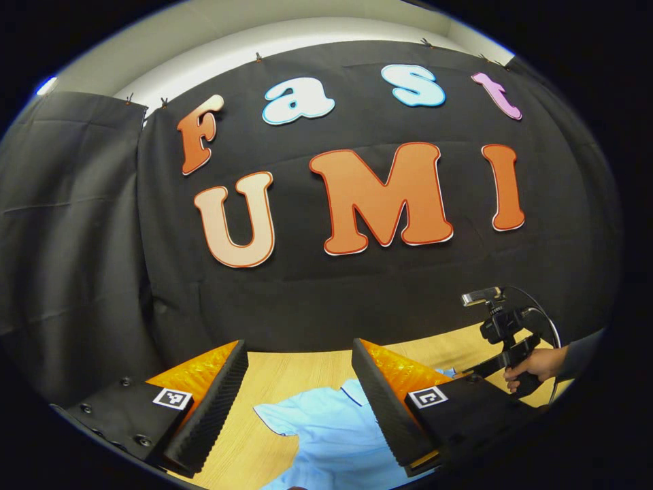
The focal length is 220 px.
Prompt: Compare the depth of the point at (195, 246) and the point at (415, 351); which is closer to the camera?
[A] the point at (415, 351)
[B] the point at (195, 246)
Response: [A]

Prompt: Compare the depth of the point at (432, 184) and the point at (413, 301); which is closer to the camera?
[A] the point at (413, 301)
[B] the point at (432, 184)
Response: [B]

Prompt: Where along the depth axis is the point at (224, 303), counting from the camera?
[A] 104.5 cm
[B] 68.8 cm
Response: [B]

Prompt: For this image, determine the depth of the point at (205, 247).
[A] 218.6 cm
[B] 67.4 cm
[C] 121.4 cm
Response: [B]

Prompt: I'd like the distance from the camera to the point at (115, 267).
[A] 12.2 cm
[B] 6.2 cm
[C] 47.8 cm
[D] 24.2 cm
Response: [C]

